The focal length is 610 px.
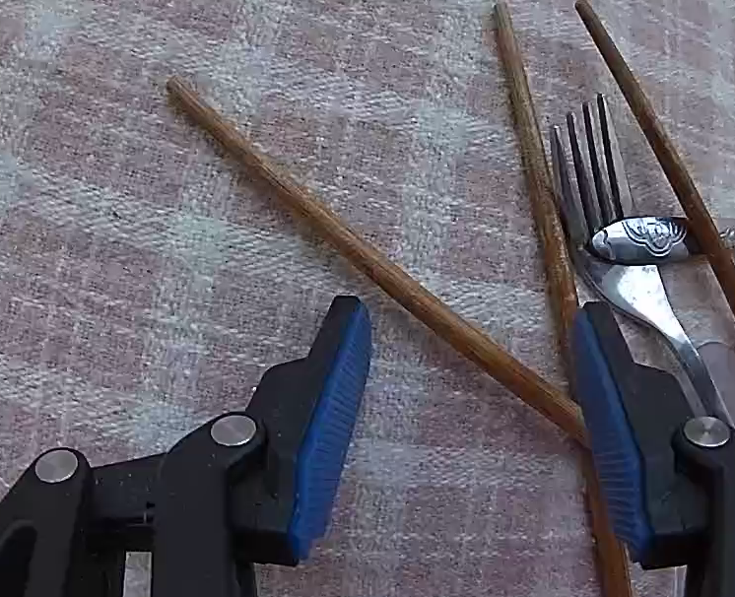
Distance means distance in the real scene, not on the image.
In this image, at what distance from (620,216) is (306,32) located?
3.64 inches

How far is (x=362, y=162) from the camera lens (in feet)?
0.435

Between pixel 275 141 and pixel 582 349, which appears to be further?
pixel 275 141

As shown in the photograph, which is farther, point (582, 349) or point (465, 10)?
point (465, 10)

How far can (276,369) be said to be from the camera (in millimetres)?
101

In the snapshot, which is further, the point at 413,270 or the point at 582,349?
the point at 413,270

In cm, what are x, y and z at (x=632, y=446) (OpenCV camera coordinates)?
(3.6, 2.3, 7.9)

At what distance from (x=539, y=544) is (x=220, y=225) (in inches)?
4.23

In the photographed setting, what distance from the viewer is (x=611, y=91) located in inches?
5.98

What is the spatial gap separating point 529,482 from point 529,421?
0.016 m

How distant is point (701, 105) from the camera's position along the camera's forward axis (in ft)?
0.532

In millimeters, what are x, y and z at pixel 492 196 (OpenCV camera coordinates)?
(30, -24, 141)

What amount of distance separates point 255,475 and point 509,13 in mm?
129

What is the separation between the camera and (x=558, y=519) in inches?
5.63

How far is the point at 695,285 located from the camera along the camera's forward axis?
0.518 ft

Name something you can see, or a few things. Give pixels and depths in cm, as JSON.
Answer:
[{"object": "fork", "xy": [643, 298], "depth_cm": 14.9}, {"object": "slanted chopstick", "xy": [368, 252], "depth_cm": 12.8}]

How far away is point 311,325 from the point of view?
129 millimetres

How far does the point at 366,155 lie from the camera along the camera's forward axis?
0.436 ft
